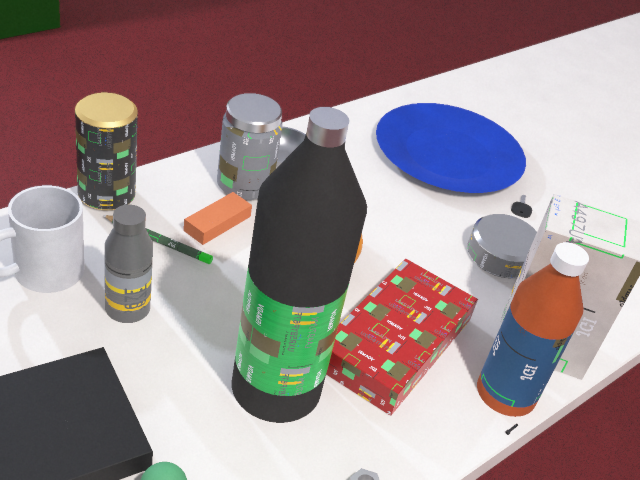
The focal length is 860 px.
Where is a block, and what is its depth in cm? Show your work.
Pixel: (217, 218)
Edge pixels: (209, 205), (225, 231)
Size in pixels = √((225 − 209)² + (231 − 205)²) = 31 px
Physical size ≈ 3.7 cm
Depth = focal length × physical size ÷ size in pixels = 860 × 3.7 ÷ 31 = 102.6 cm
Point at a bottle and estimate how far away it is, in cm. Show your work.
Pixel: (534, 334)
Edge pixels: (506, 313), (567, 343)
Size in pixels = √((567 − 506)² + (343 − 313)²) = 68 px
Physical size ≈ 6.1 cm
Depth = focal length × physical size ÷ size in pixels = 860 × 6.1 ÷ 68 = 77.1 cm
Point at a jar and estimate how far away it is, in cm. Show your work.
Pixel: (248, 144)
Edge pixels: (242, 197), (256, 94)
Size in pixels = √((256 − 242)² + (197 − 94)²) = 104 px
Physical size ≈ 12.3 cm
Depth = focal length × physical size ÷ size in pixels = 860 × 12.3 ÷ 104 = 101.7 cm
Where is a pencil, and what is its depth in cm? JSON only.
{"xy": [176, 245], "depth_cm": 95.0}
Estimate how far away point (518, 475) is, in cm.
153.7
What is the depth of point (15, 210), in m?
0.86
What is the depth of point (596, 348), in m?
0.87
